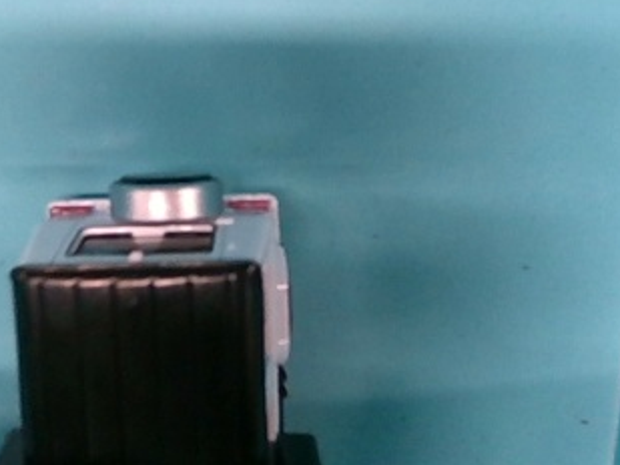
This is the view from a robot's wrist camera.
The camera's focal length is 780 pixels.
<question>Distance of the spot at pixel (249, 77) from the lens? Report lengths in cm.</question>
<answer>The depth is 17.1 centimetres.</answer>
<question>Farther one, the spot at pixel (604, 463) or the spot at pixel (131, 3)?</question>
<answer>the spot at pixel (604, 463)</answer>
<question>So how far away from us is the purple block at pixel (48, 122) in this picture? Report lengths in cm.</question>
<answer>I'd need a view that shows the purple block, and this one doesn't.</answer>
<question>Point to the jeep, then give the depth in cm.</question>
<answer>(149, 403), 13.1 centimetres</answer>
